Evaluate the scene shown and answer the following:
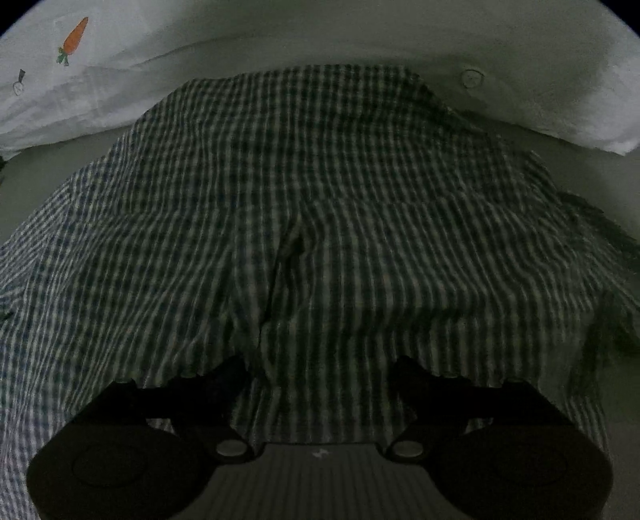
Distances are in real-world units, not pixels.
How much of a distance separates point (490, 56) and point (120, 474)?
1.352ft

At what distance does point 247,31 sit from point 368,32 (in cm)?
12.3

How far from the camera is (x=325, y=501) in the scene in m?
0.045

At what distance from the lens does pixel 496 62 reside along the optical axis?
0.743ft

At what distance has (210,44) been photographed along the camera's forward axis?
0.747 feet

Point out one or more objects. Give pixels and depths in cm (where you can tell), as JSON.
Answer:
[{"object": "checked garment", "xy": [320, 208]}, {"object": "carrot-printed pillow", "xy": [120, 80], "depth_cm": 24.2}]

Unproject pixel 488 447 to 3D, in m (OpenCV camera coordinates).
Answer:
(0.039, 0.038, 0.055)

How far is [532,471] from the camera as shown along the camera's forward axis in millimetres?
43

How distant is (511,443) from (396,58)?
0.345m

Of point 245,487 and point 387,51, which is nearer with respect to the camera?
point 245,487

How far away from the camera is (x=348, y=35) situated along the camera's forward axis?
0.228m

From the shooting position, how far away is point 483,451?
5.4 centimetres

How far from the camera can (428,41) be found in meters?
0.222

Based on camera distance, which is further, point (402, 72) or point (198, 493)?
point (402, 72)

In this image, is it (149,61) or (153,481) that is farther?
(149,61)

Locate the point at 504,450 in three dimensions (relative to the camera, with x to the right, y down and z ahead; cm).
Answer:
(4.2, 3.9, 5.3)

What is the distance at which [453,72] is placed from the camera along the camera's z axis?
253mm

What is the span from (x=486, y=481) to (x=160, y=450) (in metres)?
0.071
